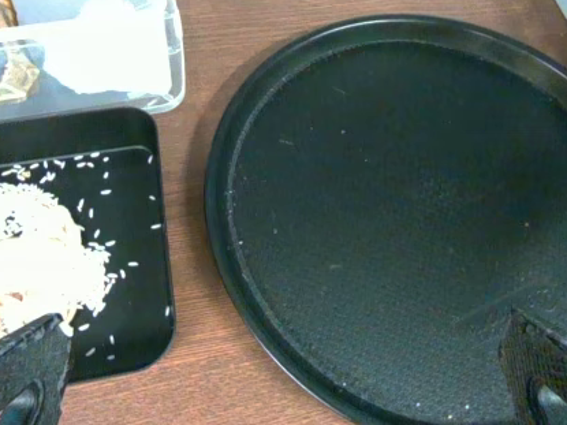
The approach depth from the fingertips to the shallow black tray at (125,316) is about 6.2 in.
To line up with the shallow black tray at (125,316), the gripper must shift left.
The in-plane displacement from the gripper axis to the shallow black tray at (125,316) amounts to 4.3 in to the left and 5.6 in down.
